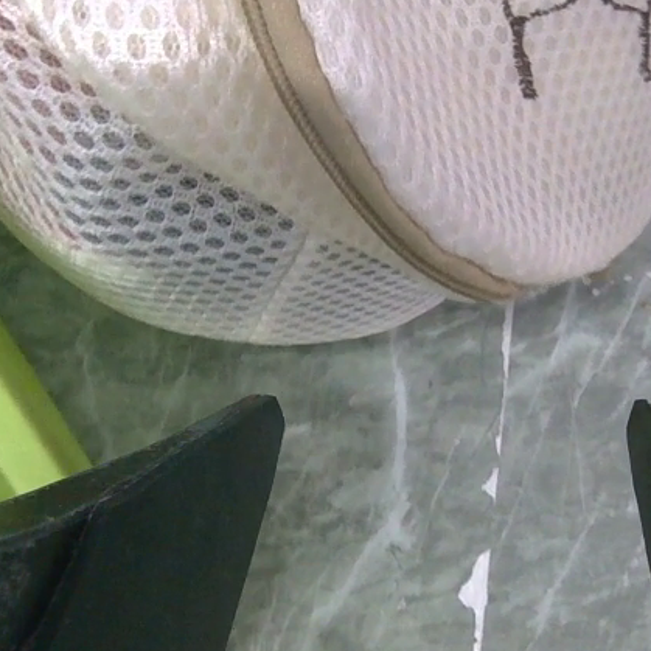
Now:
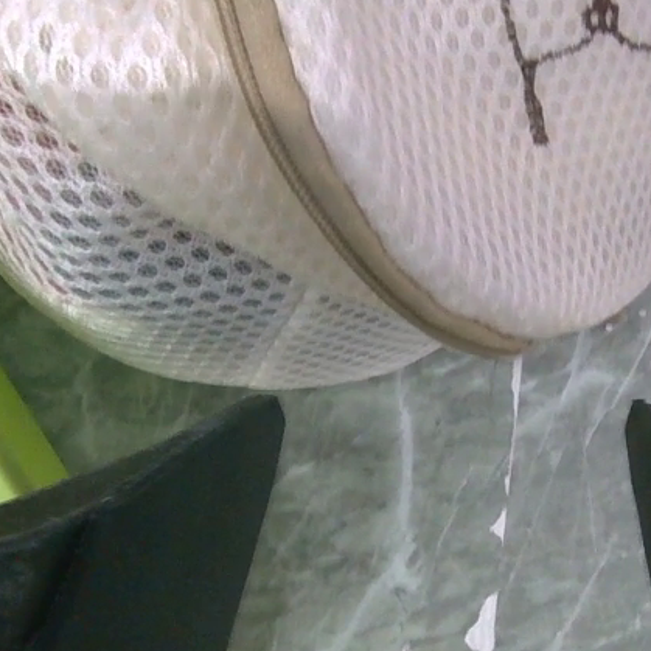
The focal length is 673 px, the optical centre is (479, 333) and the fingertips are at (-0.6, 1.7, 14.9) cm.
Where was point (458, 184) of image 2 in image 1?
[453, 130]
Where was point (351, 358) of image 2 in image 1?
[348, 313]
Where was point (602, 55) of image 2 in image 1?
[587, 13]
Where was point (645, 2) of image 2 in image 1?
out of view
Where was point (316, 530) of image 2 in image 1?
[313, 489]
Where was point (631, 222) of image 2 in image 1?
[616, 178]
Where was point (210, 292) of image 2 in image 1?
[215, 239]
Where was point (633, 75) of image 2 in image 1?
[616, 34]
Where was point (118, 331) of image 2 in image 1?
[124, 280]
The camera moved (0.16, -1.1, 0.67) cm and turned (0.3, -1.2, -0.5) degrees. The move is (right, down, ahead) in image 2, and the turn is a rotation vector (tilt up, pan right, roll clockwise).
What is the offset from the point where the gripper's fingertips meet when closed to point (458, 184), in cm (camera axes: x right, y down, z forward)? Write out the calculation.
In image 1: (453, 130)
Lens distortion: small
With the camera's turn undone = (453, 130) rotated by (-0.3, 1.2, 0.5) degrees = (469, 134)
Parallax in y = 134 − 184 = -50 px
Pixels from centre = 134 − 333 = -199 px
Depth = (focal length × move down − pixels from centre × move ahead) / parallax = (673 × (-1.1) − (-199) × 0.67) / (-50) = (-740.3 − (-133.33)) / (-50) = -606.97 / (-50) = 12.1 cm
Right of the camera = (x − centre x) × depth / focal length = (458 − 479) × 12.1 / 673 = -0.4 cm
Down from the camera = (y − centre y) × depth / focal length = (184 − 333) × 12.1 / 673 = -2.7 cm
Offset = (right, down, depth) − fingertips = (-0.4, -2.7, 12.1) − (-0.6, 1.7, 14.9) = (0.2, -4.4, -2.8) cm
Would closing now pinch that exact spot? no
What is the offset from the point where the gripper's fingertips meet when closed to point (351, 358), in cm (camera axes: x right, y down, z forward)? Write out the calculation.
In image 1: (348, 313)
Lens distortion: small
With the camera's turn undone = (348, 313) rotated by (-0.3, 1.2, 0.5) degrees = (363, 316)
Parallax in y = 316 − 358 = -42 px
Pixels from centre = 316 − 333 = -17 px
Depth = (focal length × move down − pixels from centre × move ahead) / parallax = (673 × (-1.1) − (-17) × 0.67) / (-42) = (-740.3 − (-11.39)) / (-42) = -728.91 / (-42) = 17.4 cm
Right of the camera = (x − centre x) × depth / focal length = (351 − 479) × 17.4 / 673 = -3.3 cm
Down from the camera = (y − centre y) × depth / focal length = (358 − 333) × 17.4 / 673 = 0.6 cm
Offset = (right, down, depth) − fingertips = (-3.3, 0.6, 17.4) − (-0.6, 1.7, 14.9) = (-2.7, -1.1, 2.5) cm
Would closing now pinch that exact spot? no
